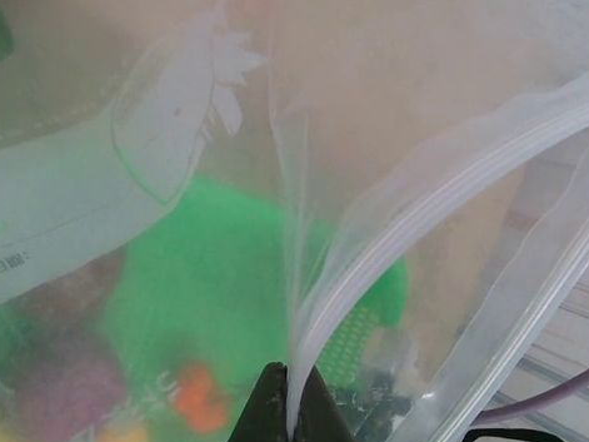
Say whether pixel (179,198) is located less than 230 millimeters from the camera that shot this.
Nope
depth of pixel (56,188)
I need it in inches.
12.5 inches, roughly.
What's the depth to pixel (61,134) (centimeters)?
Estimated at 31.6 centimeters.
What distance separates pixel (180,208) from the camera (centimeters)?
I'd estimate 36.8 centimeters.
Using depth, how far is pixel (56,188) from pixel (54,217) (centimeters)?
That's roughly 1.9 centimeters.
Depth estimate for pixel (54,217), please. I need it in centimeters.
The depth is 31.8 centimeters.
